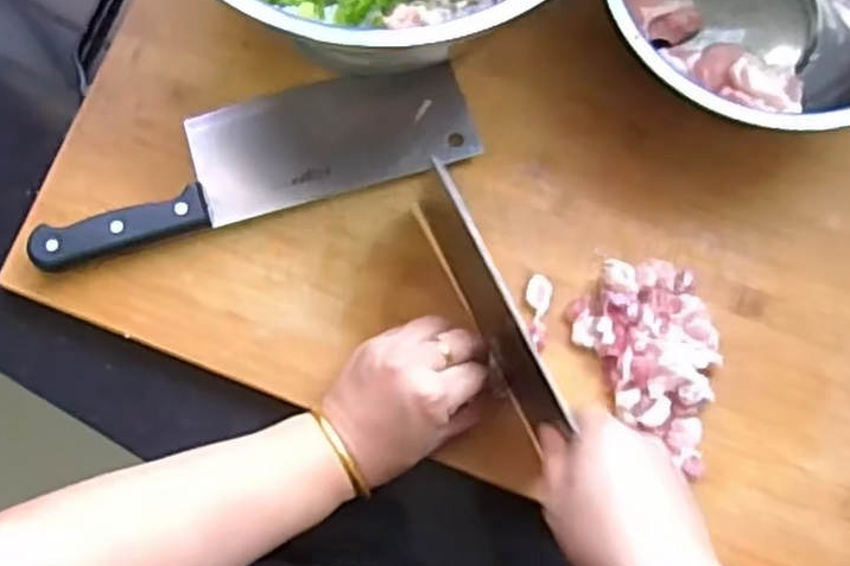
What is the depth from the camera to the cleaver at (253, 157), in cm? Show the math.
Edge pixels: (29, 237), (472, 117)
Real size across the view ≈ 28.7 cm
Apparent size = √((472 - 29)² + (237 - 117)²) = 459 px
Focal length ≈ 810 px
Distance = focal length · real size / apparent size = 810 · 28.7 / 459 = 50.6 cm
